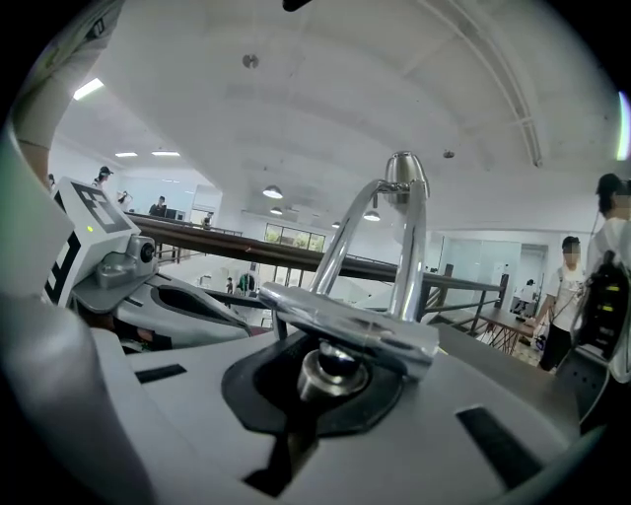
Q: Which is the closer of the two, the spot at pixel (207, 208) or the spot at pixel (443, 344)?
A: The spot at pixel (443, 344).
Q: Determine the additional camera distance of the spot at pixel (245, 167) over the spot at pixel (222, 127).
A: 2.03 metres.
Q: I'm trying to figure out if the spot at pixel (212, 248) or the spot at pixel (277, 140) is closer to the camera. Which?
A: The spot at pixel (212, 248).
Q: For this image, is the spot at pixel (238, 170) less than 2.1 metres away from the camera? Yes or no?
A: No.
